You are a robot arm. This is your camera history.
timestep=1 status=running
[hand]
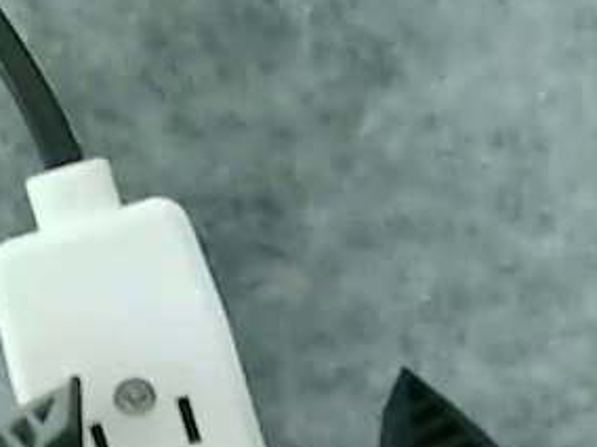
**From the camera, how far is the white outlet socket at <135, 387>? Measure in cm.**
12.0cm

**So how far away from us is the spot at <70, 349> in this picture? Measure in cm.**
12.0cm

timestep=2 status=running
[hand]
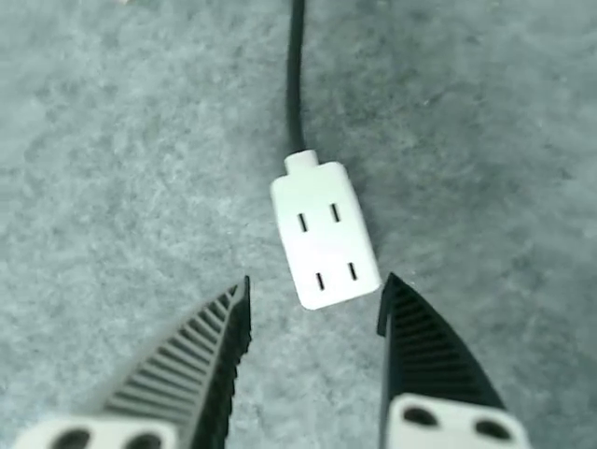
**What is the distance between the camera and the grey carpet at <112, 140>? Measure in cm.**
17.5cm

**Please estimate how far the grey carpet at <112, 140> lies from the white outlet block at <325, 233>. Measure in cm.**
10.0cm

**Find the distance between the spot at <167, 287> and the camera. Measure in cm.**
18.2cm

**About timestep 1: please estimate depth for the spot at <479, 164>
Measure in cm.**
14.4cm

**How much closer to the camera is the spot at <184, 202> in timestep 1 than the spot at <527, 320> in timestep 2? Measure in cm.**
2.5cm

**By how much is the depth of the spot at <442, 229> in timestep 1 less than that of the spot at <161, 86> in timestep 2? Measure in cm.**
2.6cm

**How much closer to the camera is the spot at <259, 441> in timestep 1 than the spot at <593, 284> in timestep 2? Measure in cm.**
4.2cm

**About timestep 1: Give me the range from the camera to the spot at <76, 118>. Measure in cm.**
14.2cm

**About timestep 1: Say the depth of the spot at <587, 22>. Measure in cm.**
14.4cm

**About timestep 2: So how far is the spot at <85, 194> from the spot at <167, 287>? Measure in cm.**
5.2cm

